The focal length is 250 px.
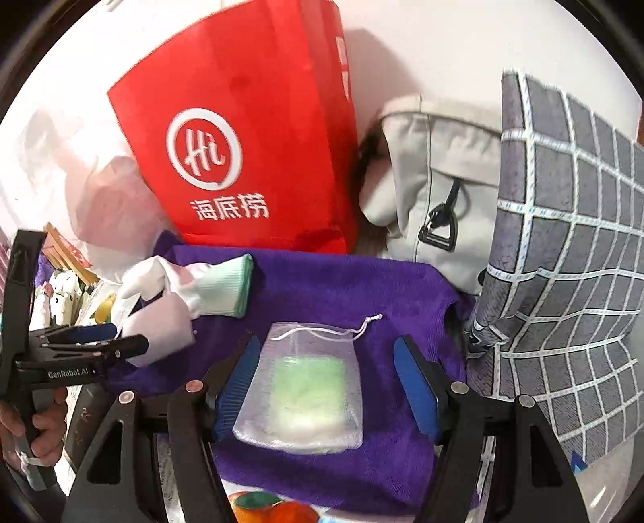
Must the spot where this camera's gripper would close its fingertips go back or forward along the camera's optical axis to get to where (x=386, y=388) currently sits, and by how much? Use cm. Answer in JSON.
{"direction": "forward", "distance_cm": 4.4}

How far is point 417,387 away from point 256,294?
211 mm

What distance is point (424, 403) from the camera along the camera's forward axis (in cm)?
7.3

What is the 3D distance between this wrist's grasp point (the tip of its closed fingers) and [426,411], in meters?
0.069

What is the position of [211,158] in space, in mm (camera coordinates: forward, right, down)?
(186, -103, -103)

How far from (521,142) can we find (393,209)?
0.136 metres

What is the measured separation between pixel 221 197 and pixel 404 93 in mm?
228

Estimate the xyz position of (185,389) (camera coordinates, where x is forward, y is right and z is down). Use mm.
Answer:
(67, -47, 39)

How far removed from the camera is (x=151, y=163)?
20.0cm

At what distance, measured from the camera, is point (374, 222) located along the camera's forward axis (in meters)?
0.232

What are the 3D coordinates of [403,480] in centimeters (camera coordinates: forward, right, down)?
(11.6, 5.1, 13.8)

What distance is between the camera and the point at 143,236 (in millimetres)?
274

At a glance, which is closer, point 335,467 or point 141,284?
point 335,467

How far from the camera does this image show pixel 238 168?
0.626 feet

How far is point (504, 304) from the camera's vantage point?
135mm

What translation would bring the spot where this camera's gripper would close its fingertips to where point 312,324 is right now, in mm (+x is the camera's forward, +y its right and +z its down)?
(75, -13, 6)

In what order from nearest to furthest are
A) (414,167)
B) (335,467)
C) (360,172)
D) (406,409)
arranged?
1. (335,467)
2. (406,409)
3. (414,167)
4. (360,172)

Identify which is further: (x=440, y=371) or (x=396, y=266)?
(x=396, y=266)

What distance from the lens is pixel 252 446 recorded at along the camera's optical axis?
14.8 centimetres

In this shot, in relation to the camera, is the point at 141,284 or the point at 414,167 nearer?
the point at 414,167

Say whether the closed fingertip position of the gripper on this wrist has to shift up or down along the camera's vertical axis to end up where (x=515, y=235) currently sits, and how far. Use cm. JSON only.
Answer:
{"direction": "up", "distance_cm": 5.9}

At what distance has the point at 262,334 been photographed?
229 mm

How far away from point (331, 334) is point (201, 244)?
0.687 ft

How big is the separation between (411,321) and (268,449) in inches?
5.97

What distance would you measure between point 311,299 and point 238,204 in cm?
11.9

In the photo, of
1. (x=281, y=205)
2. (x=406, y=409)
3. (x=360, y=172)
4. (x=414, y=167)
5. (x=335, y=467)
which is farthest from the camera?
(x=360, y=172)

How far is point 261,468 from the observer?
129 millimetres
